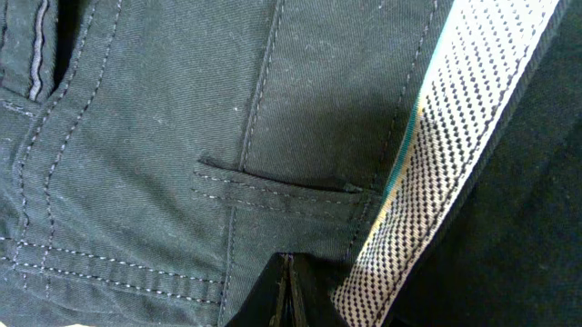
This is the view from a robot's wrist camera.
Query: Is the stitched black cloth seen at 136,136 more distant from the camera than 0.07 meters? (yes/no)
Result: Yes.
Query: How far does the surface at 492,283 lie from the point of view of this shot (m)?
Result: 0.087
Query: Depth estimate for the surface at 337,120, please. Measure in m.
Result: 0.089
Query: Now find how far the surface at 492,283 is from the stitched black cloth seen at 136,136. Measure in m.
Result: 0.122
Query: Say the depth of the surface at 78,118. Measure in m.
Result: 0.099
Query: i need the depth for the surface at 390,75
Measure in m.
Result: 0.085
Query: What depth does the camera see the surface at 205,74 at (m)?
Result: 0.092
